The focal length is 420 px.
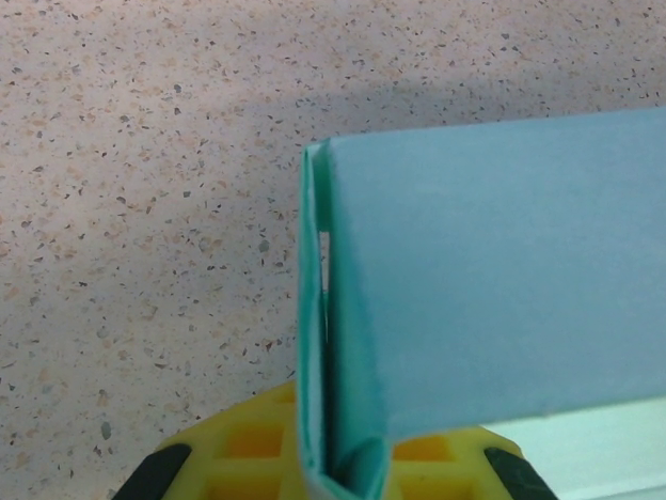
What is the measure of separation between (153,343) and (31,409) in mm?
44

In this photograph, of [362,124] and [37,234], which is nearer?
[37,234]

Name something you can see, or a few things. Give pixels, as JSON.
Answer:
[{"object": "paper box", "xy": [502, 281]}]

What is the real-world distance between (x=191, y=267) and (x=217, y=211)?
0.03 m

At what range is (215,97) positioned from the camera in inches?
7.33

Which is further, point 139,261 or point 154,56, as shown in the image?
point 154,56

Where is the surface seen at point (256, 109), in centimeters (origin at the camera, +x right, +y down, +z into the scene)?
(-3.5, -6.3, 18.7)

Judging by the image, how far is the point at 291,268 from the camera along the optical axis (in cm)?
16.7

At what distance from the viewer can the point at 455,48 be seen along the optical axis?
0.21 meters

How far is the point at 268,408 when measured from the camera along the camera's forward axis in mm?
75

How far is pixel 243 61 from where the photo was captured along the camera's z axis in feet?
0.64

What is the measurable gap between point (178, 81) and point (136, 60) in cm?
2.2

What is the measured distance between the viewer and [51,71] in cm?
18.0

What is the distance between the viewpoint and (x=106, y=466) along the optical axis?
0.456ft

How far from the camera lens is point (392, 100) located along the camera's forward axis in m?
0.20

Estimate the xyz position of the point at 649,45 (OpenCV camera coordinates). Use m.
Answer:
(0.177, -0.114, 0.231)

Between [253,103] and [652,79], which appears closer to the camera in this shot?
[253,103]

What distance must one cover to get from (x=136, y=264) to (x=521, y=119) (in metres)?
0.19
